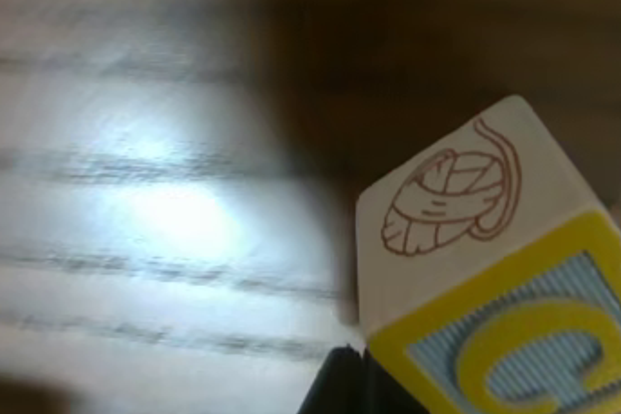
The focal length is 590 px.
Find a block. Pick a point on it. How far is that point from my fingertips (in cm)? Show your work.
Where the fingertips would meet: at (352, 390), depth ≈ 9.5 cm
Block: at (522, 329), depth ≈ 7.2 cm
Ahead = object depth - fingertip depth = 7.2 - 9.5 = -2.3 cm
Right of the fingertips ≈ 2.1 cm
Down from the fingertips ≈ -1.6 cm
Distance = √(ahead² + right² + down²) = √((-2.3)² + 2.1² + (-1.6)²) = 3.5 cm
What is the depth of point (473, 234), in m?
0.072
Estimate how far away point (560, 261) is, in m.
0.068
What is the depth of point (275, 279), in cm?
9.6
